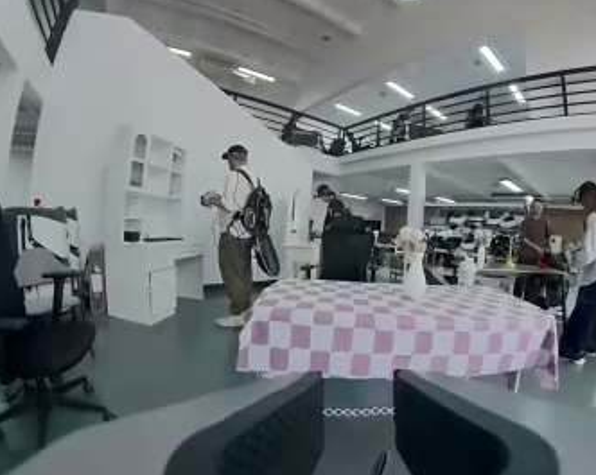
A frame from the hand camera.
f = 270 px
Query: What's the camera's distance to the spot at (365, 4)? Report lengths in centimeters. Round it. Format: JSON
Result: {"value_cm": 452}
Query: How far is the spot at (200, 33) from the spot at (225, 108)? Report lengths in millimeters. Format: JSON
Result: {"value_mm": 3283}
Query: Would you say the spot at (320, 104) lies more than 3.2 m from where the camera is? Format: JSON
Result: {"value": true}
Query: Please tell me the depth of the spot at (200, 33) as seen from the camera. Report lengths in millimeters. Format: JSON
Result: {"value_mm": 5221}
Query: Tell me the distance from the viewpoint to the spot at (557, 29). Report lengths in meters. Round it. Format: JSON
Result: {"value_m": 2.39}
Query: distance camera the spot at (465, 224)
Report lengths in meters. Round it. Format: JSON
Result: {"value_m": 4.08}
